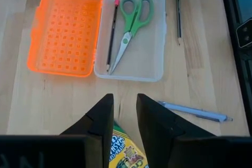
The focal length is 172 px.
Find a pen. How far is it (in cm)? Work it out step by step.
Location: (194, 111)
Opposite edges: (160, 103), (227, 119)
Size in the image = √((227 − 160)² + (119 − 103)²) = 69 px
Physical size ≈ 12.1 cm
Depth = focal length × physical size ÷ size in the image = 172 × 12.1 ÷ 69 = 30.2 cm
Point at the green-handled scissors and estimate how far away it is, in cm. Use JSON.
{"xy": [131, 22], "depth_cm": 37.9}
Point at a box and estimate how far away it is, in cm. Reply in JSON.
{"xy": [124, 148], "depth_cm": 29.3}
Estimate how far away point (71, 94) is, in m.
0.361
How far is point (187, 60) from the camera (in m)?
0.352
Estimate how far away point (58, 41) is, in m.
0.388
